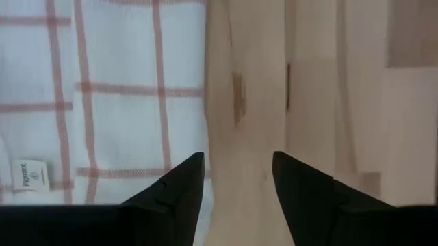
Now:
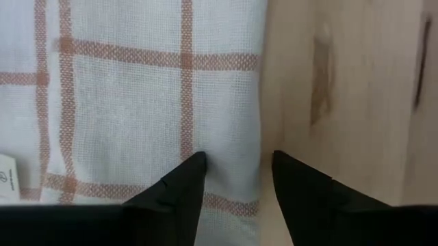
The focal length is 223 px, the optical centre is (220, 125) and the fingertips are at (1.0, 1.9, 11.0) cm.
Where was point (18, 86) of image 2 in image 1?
[42, 112]
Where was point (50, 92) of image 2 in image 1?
[75, 115]
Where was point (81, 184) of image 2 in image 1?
[101, 171]
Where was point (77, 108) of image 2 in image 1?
[95, 125]
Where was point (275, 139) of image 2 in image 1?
[215, 137]
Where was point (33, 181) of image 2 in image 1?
[57, 176]
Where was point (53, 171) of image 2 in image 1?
[82, 165]
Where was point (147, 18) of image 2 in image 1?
[136, 66]
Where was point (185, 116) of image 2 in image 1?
[163, 126]
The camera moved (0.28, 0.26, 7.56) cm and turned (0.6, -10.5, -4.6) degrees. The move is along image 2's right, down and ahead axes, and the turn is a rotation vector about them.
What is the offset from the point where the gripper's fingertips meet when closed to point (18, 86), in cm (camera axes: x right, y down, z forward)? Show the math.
Match in image 1: (42, 112)
Lens distortion: small
With the camera's turn undone = (42, 112) rotated by (-0.6, 10.5, 4.6) degrees = (102, 105)
Disparity in x = 102 - 18 = 84 px
Pixels from centre = 102 - 220 = -118 px
Depth = (focal length * move right - pixels from centre * move ahead) / disparity = (223 * 0.28 - (-118) * 7.56) / 84 = (62.44 - (-892.08)) / 84 = 954.52 / 84 = 11.4 cm
Right of the camera ≈ -10.5 cm
Down from the camera ≈ -2.0 cm
Offset = (right, down, depth) - fingertips = (-10.5, -2.0, 11.4) - (1.0, 1.9, 11.0) = (-11.5, -3.9, 0.4) cm
Would the fingertips close on that exact spot? no
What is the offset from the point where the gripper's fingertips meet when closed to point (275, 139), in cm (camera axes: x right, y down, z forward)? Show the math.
Match in image 1: (215, 137)
Lens distortion: small
With the camera's turn undone = (215, 137) rotated by (-0.6, 10.5, 4.6) degrees = (255, 141)
Disparity in x = 255 - 275 = -20 px
Pixels from centre = 255 - 220 = 35 px
Depth = (focal length * move right - pixels from centre * move ahead) / disparity = (223 * 0.28 - 35 * 7.56) / (-20) = (62.44 - 264.6) / (-20) = -202.16 / (-20) = 10.1 cm
Right of the camera = (x - centre x) * depth / focal length = (275 - 220) * 10.1 / 223 = 2.5 cm
Down from the camera = (y - centre y) * depth / focal length = (139 - 125) * 10.1 / 223 = 0.6 cm
Offset = (right, down, depth) - fingertips = (2.5, 0.6, 10.1) - (1.0, 1.9, 11.0) = (1.5, -1.3, -0.9) cm
Would the fingertips close on that exact spot? maybe
